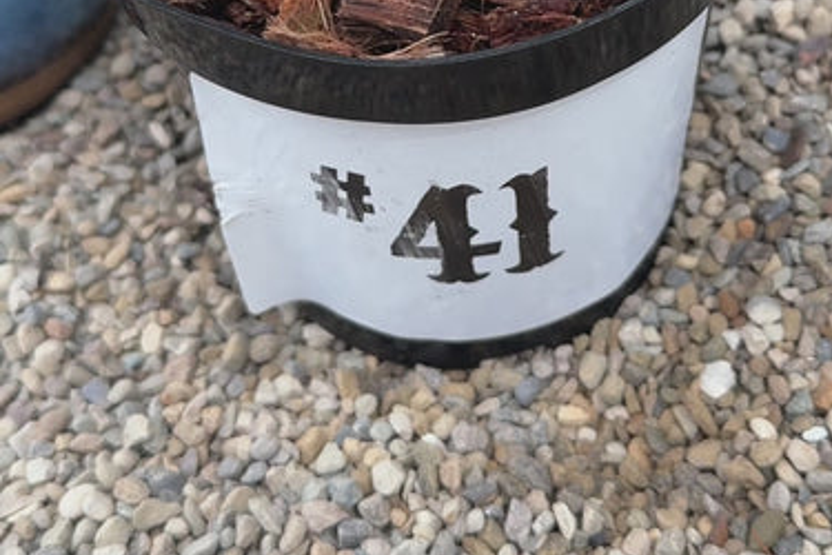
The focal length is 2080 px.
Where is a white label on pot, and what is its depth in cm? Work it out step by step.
Pixel: (453, 200)
Edges: (227, 227), (675, 178)
Span in pixels = sqrt((675 - 227)^2 + (227 - 178)^2) = 451 px
Physical span ≈ 13.7 cm
Distance = focal length * physical span / span in pixels = 2080 * 13.7 / 451 = 63.2 cm
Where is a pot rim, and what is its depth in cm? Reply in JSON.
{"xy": [447, 69], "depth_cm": 56.3}
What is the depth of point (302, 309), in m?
0.702
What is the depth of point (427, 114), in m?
0.574
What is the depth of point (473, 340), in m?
0.671
